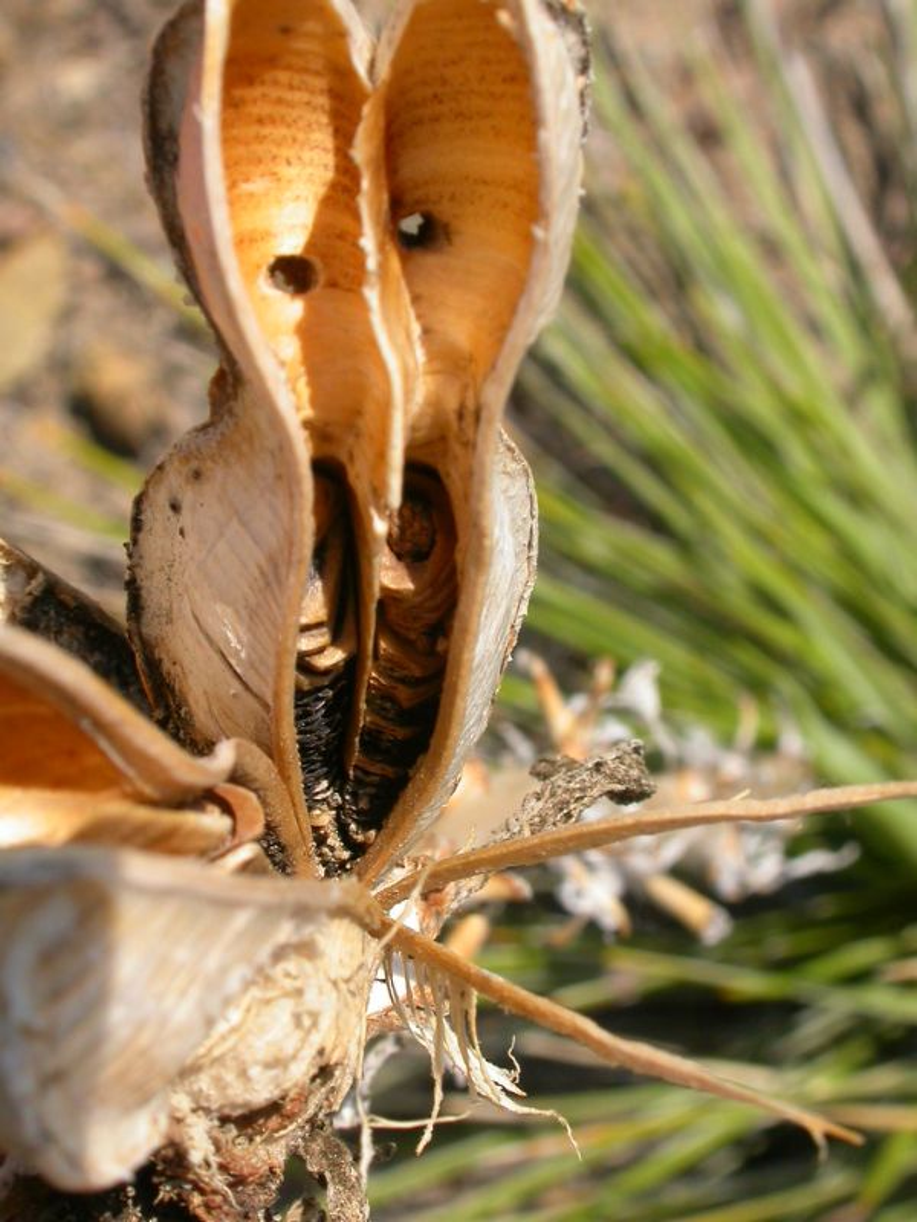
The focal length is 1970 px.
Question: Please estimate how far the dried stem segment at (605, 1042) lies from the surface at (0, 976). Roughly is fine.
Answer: Around 3 centimeters.

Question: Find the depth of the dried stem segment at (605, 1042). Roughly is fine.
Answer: Around 10 centimeters.

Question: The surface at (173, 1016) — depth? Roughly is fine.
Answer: Around 8 centimeters.

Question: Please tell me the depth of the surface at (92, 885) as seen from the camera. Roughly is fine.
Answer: Around 8 centimeters.

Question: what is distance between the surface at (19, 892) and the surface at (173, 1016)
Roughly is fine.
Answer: Around 1 centimeter.

